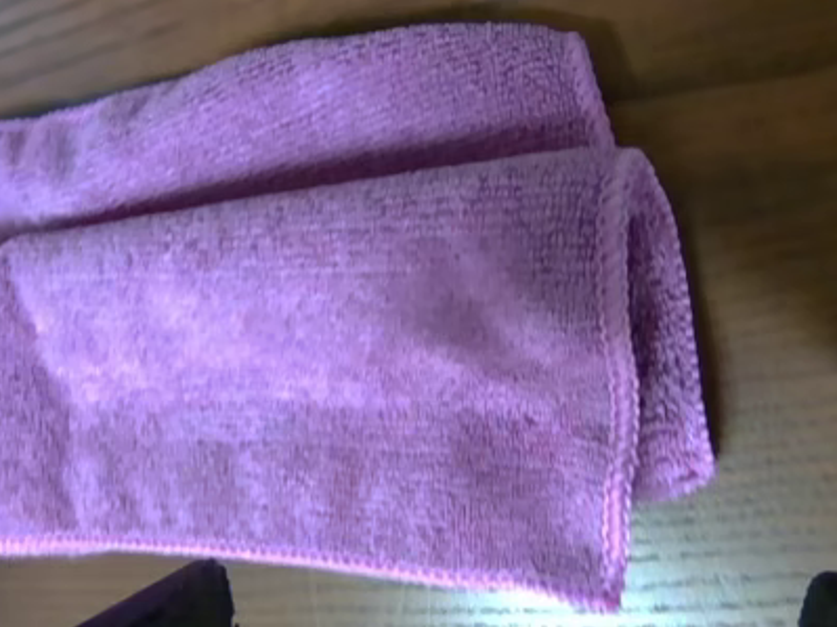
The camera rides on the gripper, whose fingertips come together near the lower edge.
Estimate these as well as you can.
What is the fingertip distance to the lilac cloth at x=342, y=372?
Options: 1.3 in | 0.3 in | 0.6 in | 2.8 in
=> 2.8 in
